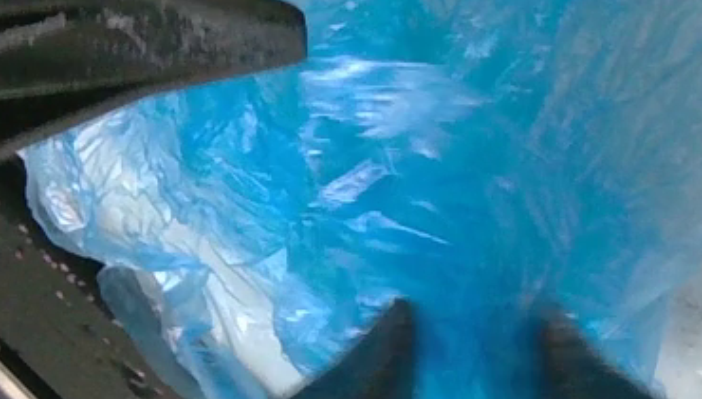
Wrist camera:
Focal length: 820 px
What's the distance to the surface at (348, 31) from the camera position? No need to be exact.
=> Depth: 6 in.
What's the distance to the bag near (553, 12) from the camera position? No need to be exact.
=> Depth: 6 in.
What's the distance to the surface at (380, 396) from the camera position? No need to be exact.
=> Depth: 4 in.
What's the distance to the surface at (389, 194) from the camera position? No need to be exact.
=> Depth: 6 in.
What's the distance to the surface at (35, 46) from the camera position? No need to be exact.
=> Depth: 5 in.
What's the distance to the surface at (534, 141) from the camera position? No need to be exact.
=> Depth: 6 in.
